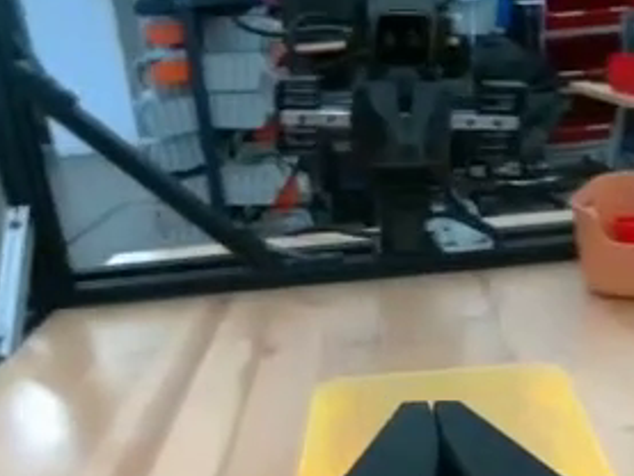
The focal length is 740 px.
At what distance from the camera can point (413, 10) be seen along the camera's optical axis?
52.4 centimetres

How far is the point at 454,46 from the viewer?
21.48 inches

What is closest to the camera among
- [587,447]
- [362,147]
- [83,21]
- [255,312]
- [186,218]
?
[587,447]

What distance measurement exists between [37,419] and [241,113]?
241.0 cm

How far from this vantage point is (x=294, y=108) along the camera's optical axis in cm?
53.4

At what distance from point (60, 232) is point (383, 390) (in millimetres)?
466

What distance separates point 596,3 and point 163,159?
8.525 ft

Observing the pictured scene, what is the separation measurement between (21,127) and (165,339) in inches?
9.73

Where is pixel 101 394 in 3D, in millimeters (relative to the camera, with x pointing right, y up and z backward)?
(-157, -116, -540)

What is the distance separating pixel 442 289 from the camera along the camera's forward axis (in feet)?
2.188

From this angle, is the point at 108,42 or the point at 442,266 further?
the point at 108,42

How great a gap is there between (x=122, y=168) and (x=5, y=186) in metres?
0.107

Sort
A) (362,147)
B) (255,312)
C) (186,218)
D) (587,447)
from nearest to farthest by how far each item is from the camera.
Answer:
(587,447)
(362,147)
(255,312)
(186,218)

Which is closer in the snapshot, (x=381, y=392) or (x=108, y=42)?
(x=381, y=392)

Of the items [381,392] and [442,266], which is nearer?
[381,392]

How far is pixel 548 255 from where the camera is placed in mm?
701

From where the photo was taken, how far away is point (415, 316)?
614 mm

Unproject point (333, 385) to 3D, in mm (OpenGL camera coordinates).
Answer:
(9, -75, -370)

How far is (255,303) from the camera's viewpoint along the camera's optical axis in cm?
69.4

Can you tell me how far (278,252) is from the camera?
727 millimetres

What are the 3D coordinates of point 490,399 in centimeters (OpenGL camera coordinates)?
(8.7, -8.1, -35.9)

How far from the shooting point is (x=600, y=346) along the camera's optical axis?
0.514m
